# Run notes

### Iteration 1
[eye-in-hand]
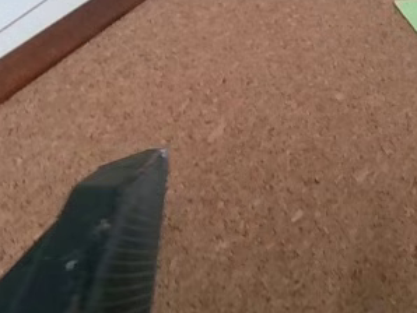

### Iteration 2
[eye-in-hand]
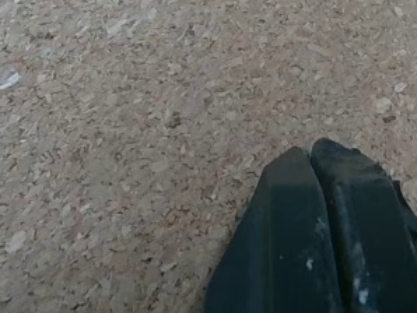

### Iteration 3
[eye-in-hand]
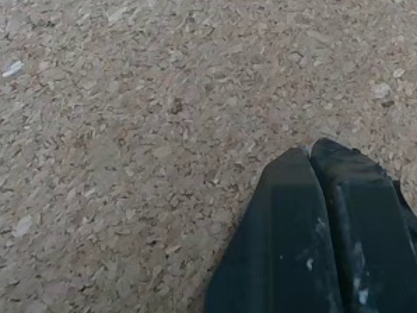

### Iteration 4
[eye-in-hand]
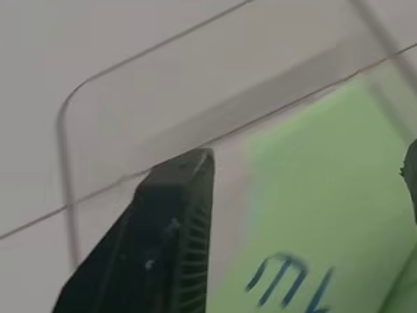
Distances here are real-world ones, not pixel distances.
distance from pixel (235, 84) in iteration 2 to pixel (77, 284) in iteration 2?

about 5.0 centimetres

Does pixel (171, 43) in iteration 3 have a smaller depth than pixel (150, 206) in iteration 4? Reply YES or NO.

NO

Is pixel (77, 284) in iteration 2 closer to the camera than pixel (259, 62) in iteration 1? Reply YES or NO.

YES

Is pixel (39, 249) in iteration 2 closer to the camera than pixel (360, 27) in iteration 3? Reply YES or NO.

YES

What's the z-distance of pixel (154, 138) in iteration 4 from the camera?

about 23.8 centimetres

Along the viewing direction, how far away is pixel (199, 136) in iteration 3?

about 10.9 centimetres

